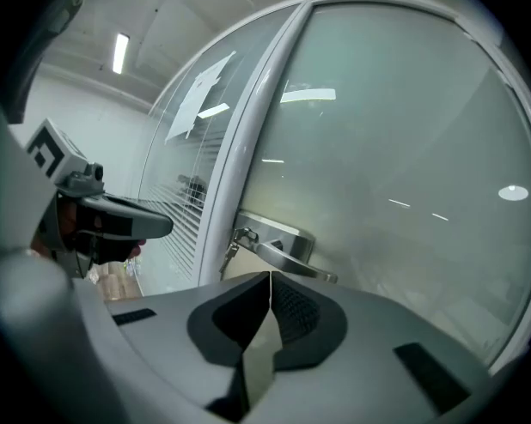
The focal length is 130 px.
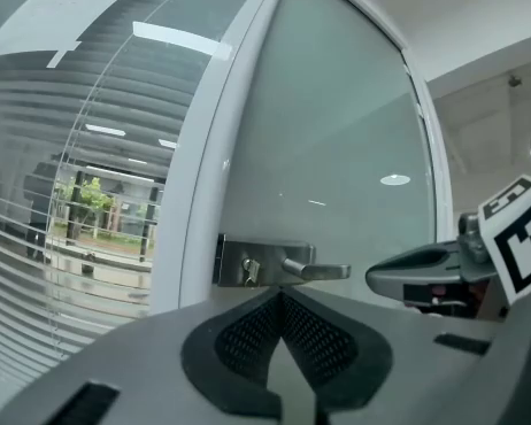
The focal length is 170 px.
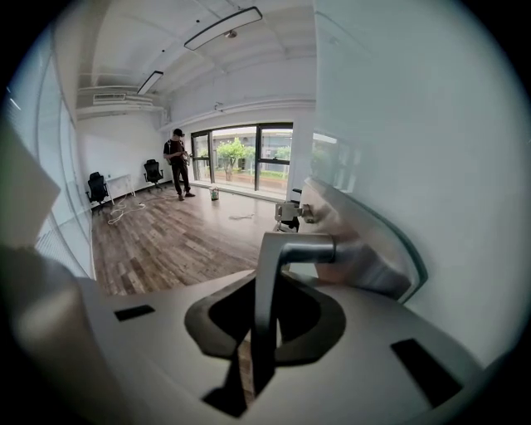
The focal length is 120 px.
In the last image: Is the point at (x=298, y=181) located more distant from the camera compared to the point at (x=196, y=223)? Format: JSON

{"result": true}

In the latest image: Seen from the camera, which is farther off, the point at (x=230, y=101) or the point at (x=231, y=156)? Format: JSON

{"result": "point at (x=231, y=156)"}

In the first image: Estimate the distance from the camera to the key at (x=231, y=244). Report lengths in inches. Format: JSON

{"result_in": 11.4}

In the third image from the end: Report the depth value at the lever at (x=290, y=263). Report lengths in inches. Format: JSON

{"result_in": 6.6}

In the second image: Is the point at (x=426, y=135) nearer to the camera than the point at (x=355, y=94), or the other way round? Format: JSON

{"result": "point at (x=355, y=94)"}

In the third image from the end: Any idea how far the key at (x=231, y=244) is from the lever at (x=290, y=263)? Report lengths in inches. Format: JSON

{"result_in": 6.5}

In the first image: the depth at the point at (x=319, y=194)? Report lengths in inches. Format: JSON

{"result_in": 8.6}

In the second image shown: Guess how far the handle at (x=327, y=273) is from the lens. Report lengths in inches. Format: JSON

{"result_in": 9.6}

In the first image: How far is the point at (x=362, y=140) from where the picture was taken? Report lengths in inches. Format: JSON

{"result_in": 7.1}

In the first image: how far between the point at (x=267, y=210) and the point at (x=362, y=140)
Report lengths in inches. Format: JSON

{"result_in": 8.8}

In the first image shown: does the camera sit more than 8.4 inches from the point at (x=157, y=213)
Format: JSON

{"result": false}

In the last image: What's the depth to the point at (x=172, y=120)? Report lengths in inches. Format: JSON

{"result_in": 130.9}

